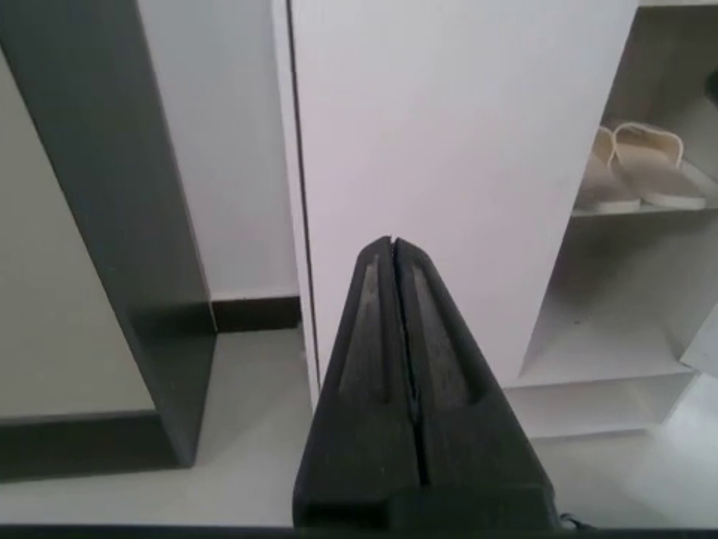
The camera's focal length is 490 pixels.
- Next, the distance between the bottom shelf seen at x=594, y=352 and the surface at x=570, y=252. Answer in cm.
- 17.9 cm
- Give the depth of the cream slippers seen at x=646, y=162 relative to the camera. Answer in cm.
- 51.0 cm
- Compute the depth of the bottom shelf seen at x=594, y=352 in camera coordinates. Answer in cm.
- 57.0 cm
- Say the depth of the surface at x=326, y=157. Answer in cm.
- 34.8 cm
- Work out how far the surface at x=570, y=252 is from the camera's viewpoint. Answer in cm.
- 69.8 cm
